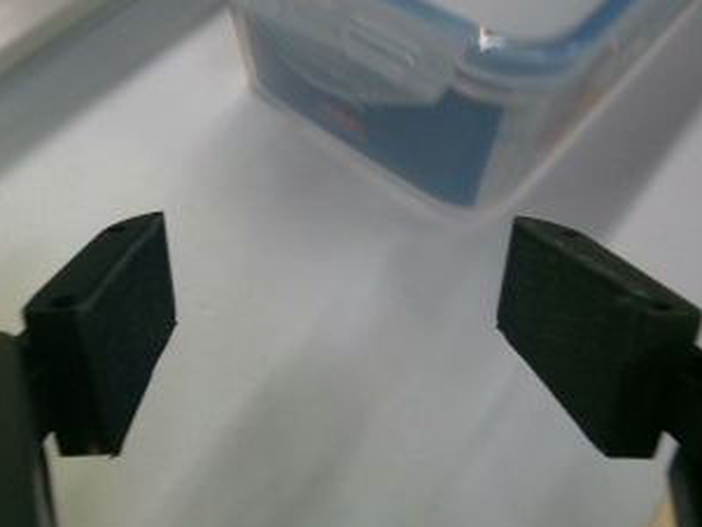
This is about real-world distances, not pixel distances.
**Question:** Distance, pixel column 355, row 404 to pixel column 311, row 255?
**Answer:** It comes to 0.049 meters.

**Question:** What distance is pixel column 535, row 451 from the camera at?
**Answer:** About 0.131 meters.

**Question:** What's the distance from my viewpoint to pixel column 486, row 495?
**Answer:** Pixel column 486, row 495 sits about 0.126 meters away.

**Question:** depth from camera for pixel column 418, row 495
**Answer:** Estimated at 0.125 meters.

